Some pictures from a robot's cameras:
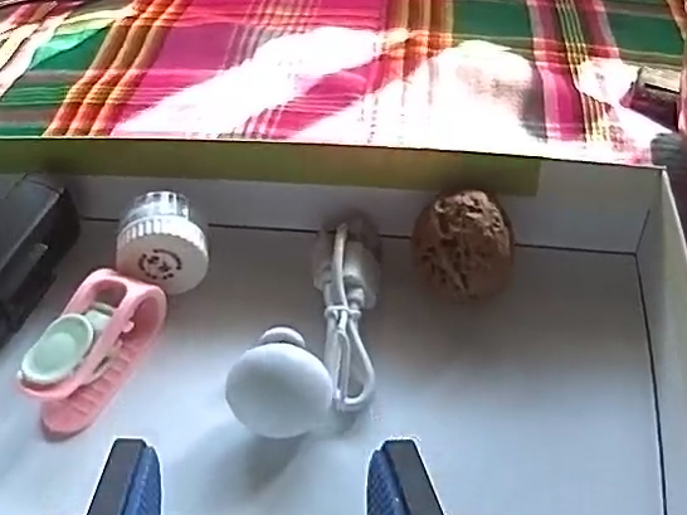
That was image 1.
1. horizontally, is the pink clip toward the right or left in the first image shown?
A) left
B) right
A
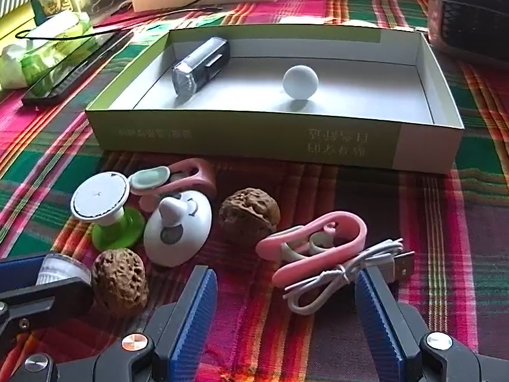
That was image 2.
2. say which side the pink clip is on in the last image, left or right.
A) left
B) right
B
